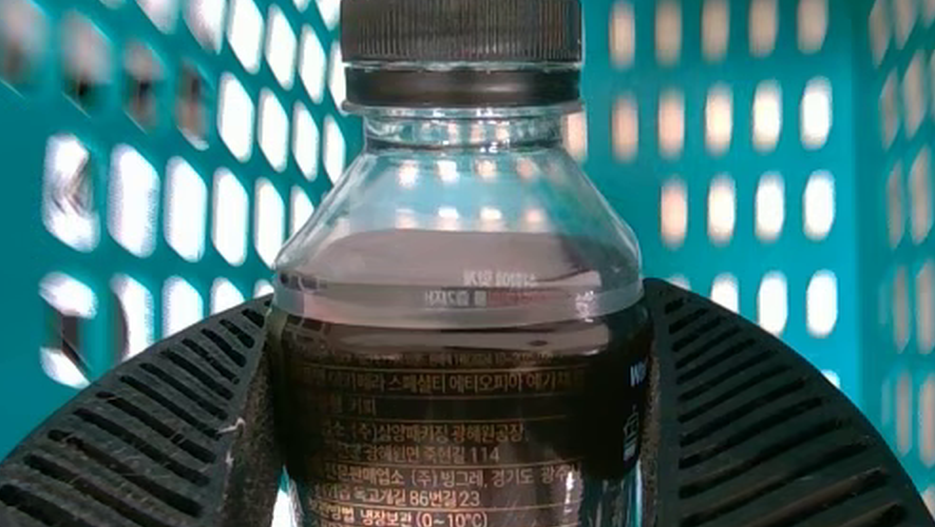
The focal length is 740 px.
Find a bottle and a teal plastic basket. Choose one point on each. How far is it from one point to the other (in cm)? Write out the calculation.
Bottle: pixel (460, 331), depth ≈ 9.9 cm
Teal plastic basket: pixel (852, 118), depth ≈ 27.0 cm
Gap in the image plane ≈ 14.9 cm
Depth gap = 27.0 - 9.9 = 17.1 cm
Total distance = sqrt(gap in the image plane^2 + depth gap^2) = sqrt(14.9^2 + 17.1^2) = 22.7 cm
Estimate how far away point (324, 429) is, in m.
0.105
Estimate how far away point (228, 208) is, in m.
0.219
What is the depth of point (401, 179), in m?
0.108
